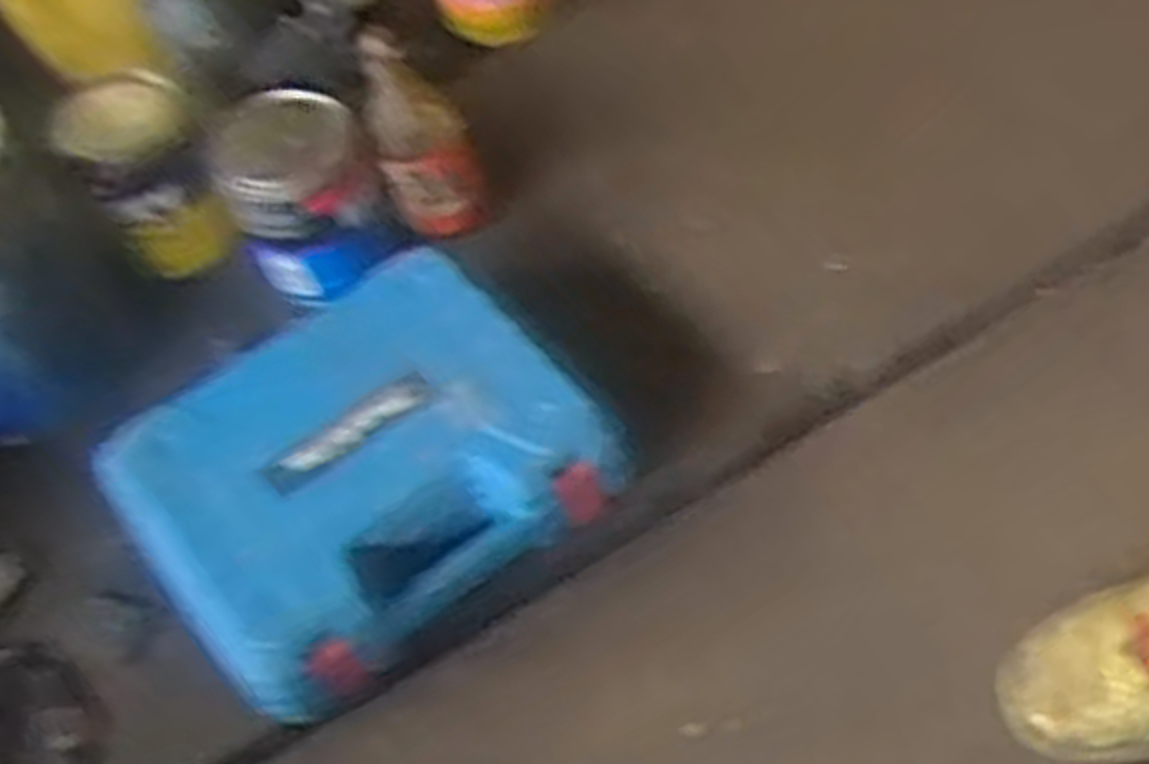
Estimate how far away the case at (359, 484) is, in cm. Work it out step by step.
Edges: (177, 612), (538, 342)
Actual size ≈ 29.6 cm
Apparent size = √((538 − 177)² + (612 − 342)²) = 451 px
Focal length ≈ 1520 px
Distance = focal length × actual size ÷ apparent size = 1520 × 29.6 ÷ 451 = 99.8 cm
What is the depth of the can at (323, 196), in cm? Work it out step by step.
Edges: (251, 94), (355, 284)
Actual size ≈ 15.8 cm
Apparent size = √((355 − 251)² + (284 − 94)²) = 217 px
Distance = focal length × actual size ÷ apparent size = 1520 × 15.8 ÷ 217 = 110.7 cm
